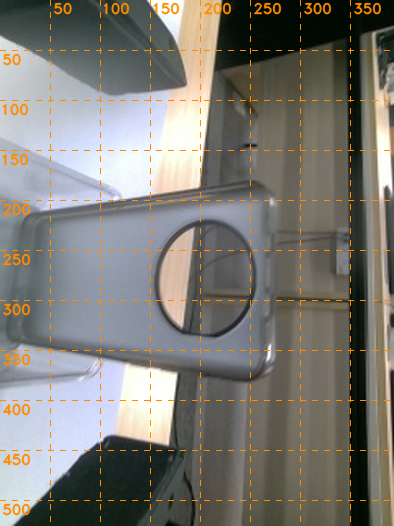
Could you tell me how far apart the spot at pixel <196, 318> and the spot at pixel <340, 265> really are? Around 0.64 m.
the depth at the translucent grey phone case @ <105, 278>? Around 0.19 m.
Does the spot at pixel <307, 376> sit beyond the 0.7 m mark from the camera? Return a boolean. True
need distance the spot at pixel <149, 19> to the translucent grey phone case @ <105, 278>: Around 0.14 m.
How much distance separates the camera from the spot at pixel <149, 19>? Around 0.07 m.
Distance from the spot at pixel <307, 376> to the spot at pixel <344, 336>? Around 0.19 m.
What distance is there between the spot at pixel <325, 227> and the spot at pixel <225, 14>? Around 0.94 m.
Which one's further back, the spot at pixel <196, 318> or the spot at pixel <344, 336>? The spot at pixel <196, 318>.
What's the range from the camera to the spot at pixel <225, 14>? Around 1.34 m.
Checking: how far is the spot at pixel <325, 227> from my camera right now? Around 1.33 m.
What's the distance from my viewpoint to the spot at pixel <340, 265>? Around 1.28 m.
